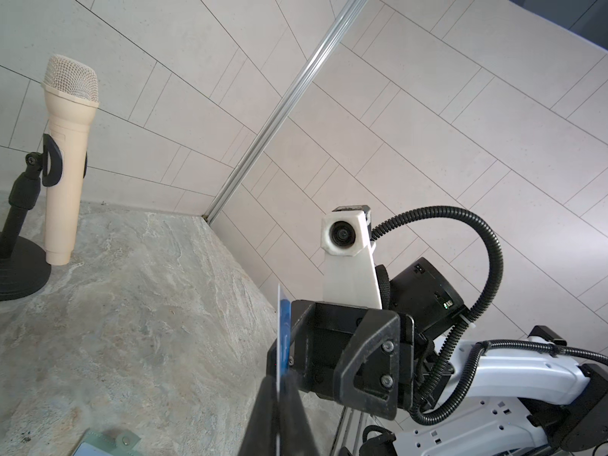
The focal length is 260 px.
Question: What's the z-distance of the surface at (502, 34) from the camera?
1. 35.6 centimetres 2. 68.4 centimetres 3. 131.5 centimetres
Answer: 2

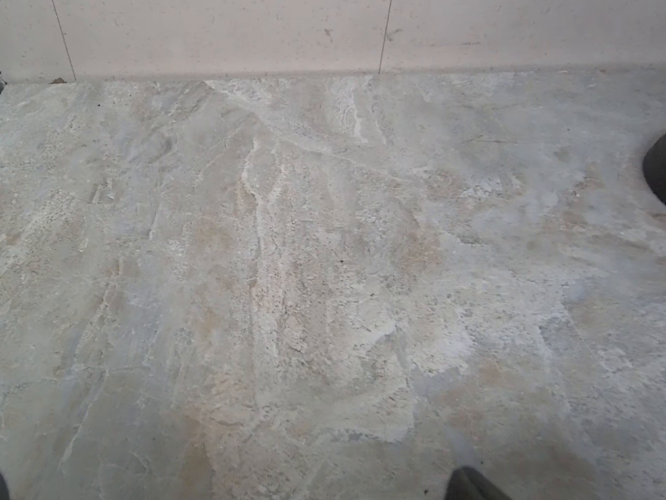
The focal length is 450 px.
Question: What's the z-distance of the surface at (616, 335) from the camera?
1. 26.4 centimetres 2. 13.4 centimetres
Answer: 1

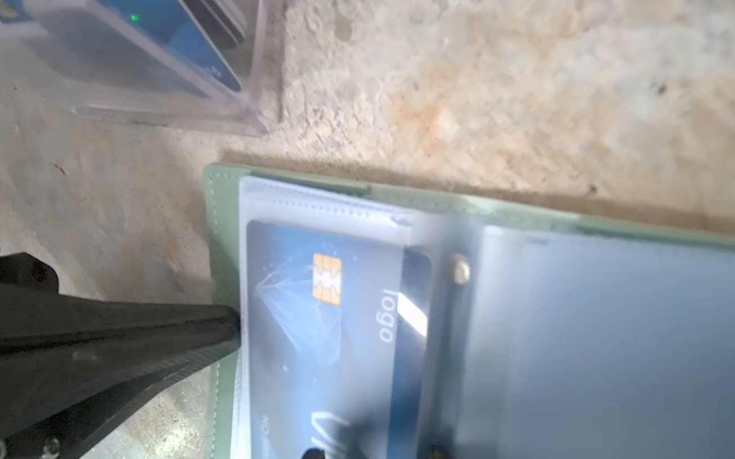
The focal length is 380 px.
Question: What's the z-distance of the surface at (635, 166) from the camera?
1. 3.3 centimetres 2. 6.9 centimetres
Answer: 2

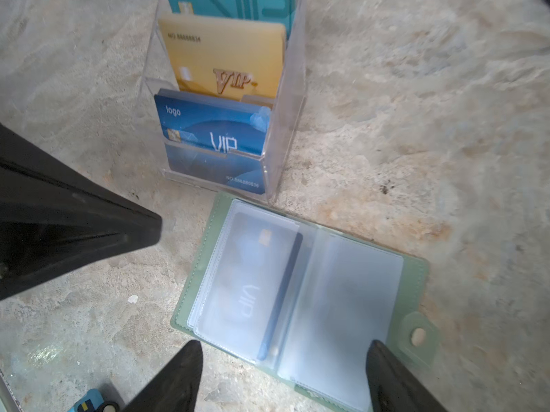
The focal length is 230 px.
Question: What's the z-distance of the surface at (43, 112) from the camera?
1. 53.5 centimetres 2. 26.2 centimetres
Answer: 2

